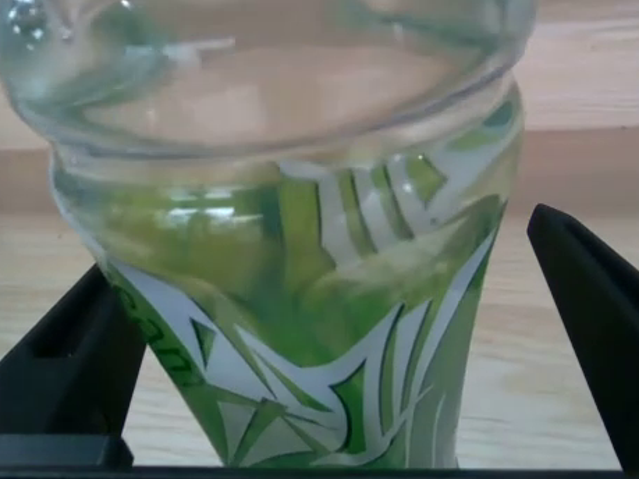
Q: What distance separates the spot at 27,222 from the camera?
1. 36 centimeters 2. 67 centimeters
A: 1. 36 centimeters
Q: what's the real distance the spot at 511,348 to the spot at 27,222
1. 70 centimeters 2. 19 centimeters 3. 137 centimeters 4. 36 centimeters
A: 4. 36 centimeters
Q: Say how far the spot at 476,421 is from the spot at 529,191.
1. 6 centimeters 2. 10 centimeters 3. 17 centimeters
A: 3. 17 centimeters
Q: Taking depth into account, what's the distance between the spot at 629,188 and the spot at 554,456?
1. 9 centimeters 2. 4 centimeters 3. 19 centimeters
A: 3. 19 centimeters
